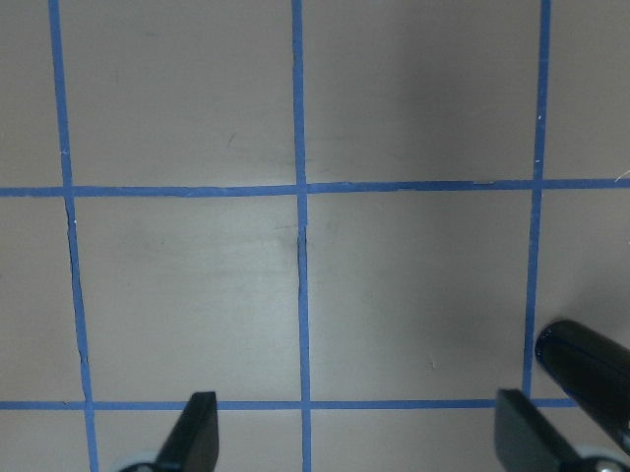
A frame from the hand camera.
Estimate the distance from the camera to the spot at (346, 53). Report lengths in centimetres. Leave out the unit. 44.9
For this image, determine the depth of the spot at (539, 328). Report lengths in centimetres. Leave out the unit. 48.7
How much distance separates the camera from the spot at (150, 226), in centimetres? Leave out the unit. 47.7
the depth at the spot at (482, 431), in centimetres? Leave out the unit. 50.5
Please report the distance between the lens and the spot at (423, 351). Report lengths in centimetres. Leave out the unit. 49.2
distance the spot at (482, 431) and the spot at (267, 306)
Report lengths in centimetres. Leave out the unit. 27.7
